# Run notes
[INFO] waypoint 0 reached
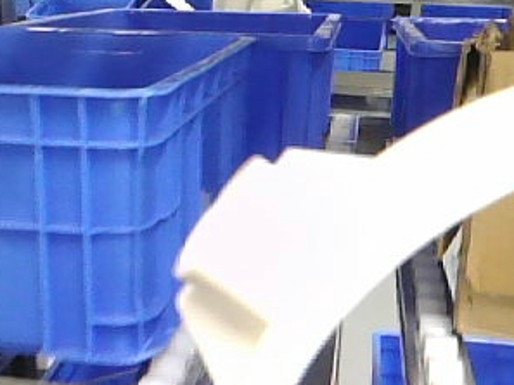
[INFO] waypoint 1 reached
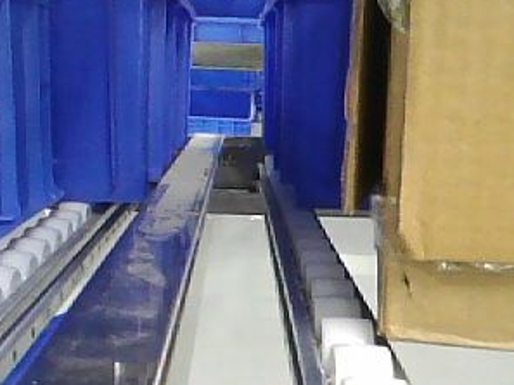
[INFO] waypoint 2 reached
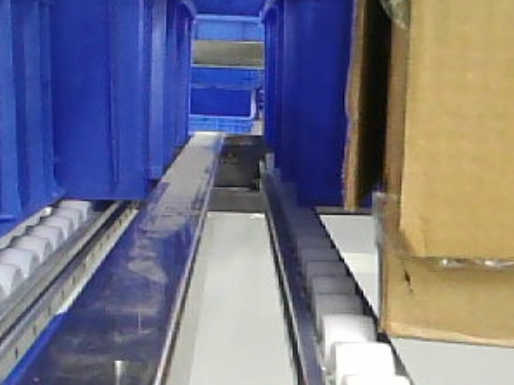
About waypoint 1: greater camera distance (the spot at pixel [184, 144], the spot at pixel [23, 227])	the spot at pixel [184, 144]
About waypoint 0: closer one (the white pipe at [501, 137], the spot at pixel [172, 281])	the white pipe at [501, 137]
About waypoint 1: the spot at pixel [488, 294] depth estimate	12.7 inches
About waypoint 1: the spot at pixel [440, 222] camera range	12.2 inches
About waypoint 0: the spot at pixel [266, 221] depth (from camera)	4.2 inches
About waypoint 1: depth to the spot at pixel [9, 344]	14.2 inches
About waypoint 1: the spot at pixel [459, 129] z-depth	12.1 inches
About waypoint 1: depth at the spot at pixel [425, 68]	12.0 inches
